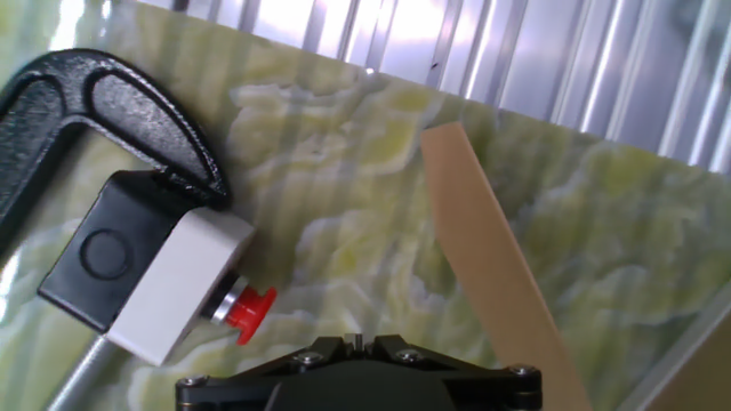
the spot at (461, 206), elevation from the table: 0.04 m.
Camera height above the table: 0.32 m.
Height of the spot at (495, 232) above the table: 0.07 m.
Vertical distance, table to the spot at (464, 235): 0.04 m.
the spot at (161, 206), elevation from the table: 0.07 m.
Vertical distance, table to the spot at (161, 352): 0.07 m.
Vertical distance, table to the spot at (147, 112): 0.02 m.
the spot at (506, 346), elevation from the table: 0.06 m.
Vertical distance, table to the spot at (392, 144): 0.00 m.
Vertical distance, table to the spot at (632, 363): 0.00 m.
